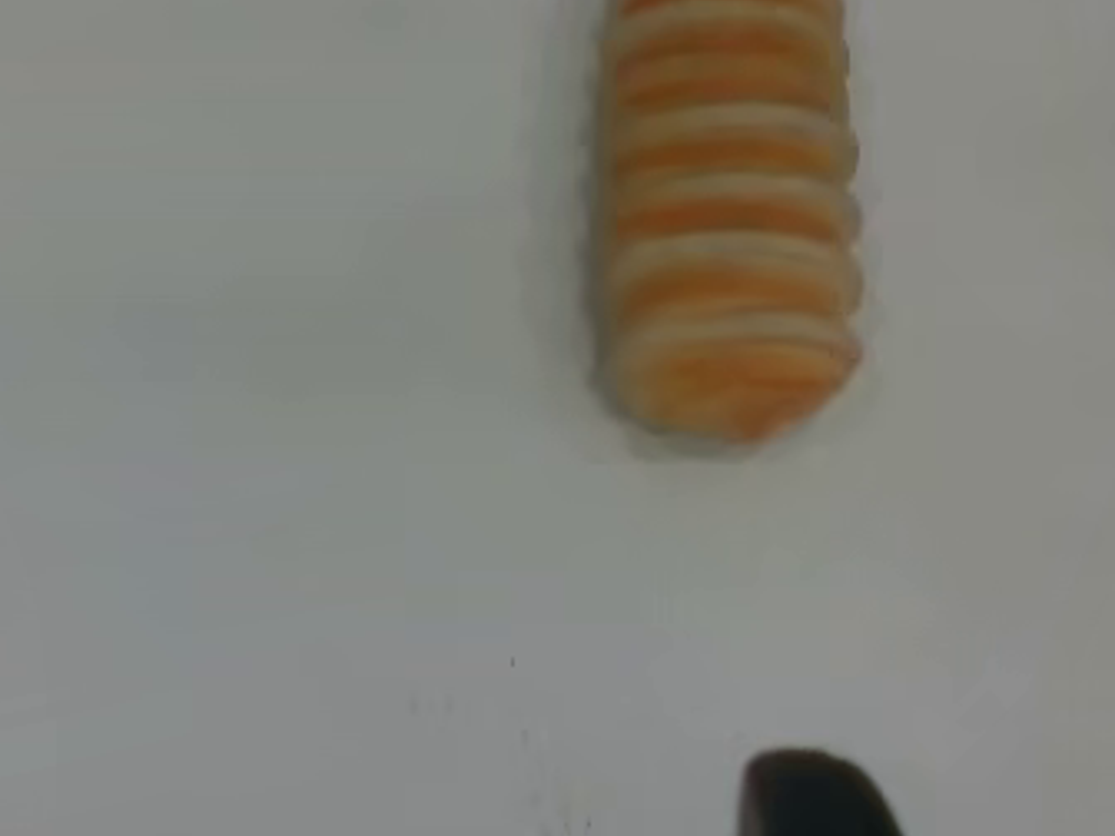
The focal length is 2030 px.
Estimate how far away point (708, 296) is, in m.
0.479
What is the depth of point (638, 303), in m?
0.485
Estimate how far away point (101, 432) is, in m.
0.497
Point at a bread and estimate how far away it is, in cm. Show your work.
Pixel: (725, 220)
Edge pixels: (602, 170), (854, 170)
Apparent size = 854 - 602 = 252 px
Real size ≈ 6.2 cm
Depth = focal length · real size / apparent size = 2030 · 6.2 / 252 = 49.9 cm
